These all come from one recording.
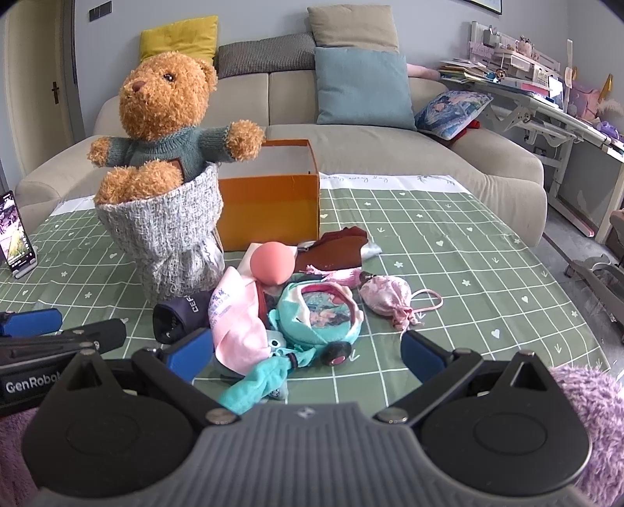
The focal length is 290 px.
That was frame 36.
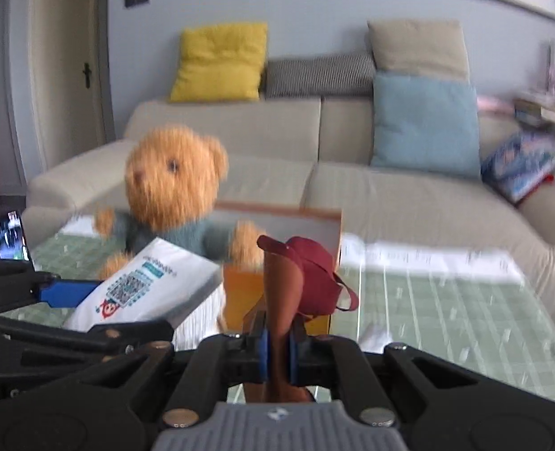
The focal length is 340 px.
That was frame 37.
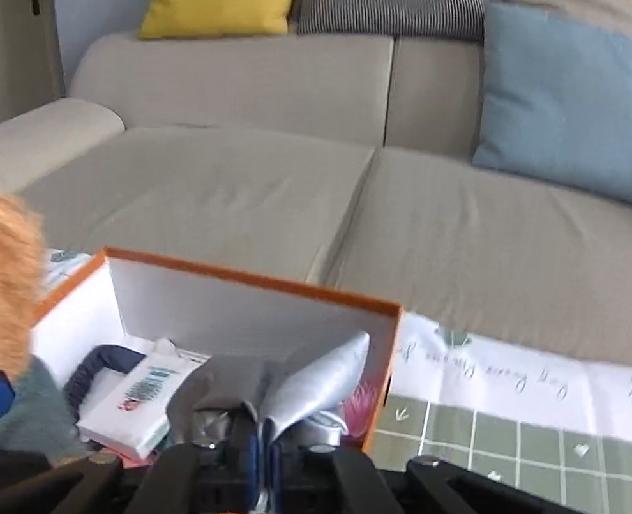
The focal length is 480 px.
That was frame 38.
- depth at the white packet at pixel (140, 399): 33.0 centimetres
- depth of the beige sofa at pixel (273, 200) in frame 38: 79.2 centimetres
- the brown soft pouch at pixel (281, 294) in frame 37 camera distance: 12.4 centimetres
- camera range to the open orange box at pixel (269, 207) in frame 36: 39.0 centimetres
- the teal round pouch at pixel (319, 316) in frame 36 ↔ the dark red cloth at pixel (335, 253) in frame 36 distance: 10.3 centimetres
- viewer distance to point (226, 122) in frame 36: 119.7 centimetres
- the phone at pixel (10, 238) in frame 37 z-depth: 49.8 centimetres
